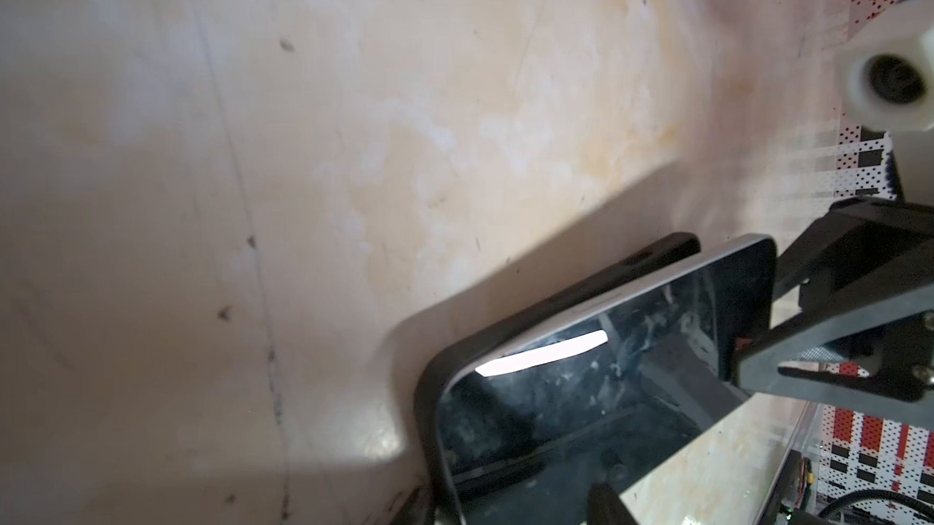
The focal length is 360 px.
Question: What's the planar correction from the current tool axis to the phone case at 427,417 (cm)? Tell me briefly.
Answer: 1.9 cm to the left and 2.6 cm up, roughly.

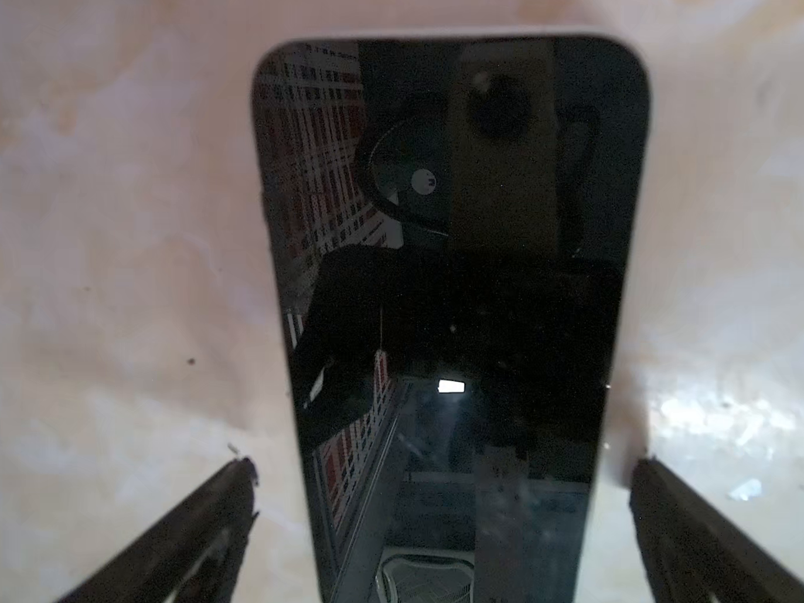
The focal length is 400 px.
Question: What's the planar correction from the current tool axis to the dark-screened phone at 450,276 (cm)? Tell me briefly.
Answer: 0.3 cm to the right and 4.5 cm up, roughly.

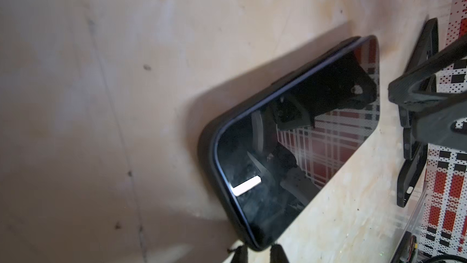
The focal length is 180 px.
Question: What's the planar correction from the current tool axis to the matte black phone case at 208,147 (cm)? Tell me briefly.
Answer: 1.9 cm to the left and 5.7 cm up, roughly.

